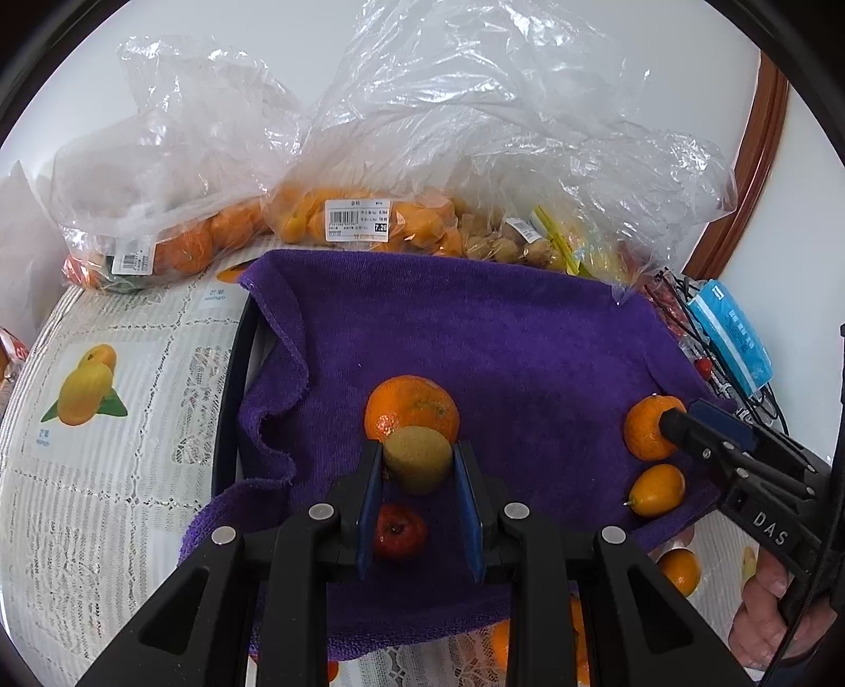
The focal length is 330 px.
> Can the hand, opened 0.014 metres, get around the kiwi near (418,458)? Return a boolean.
False
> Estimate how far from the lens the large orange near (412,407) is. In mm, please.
132 millimetres
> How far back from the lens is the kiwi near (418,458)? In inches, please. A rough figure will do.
4 inches
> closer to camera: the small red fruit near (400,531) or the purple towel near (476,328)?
The small red fruit
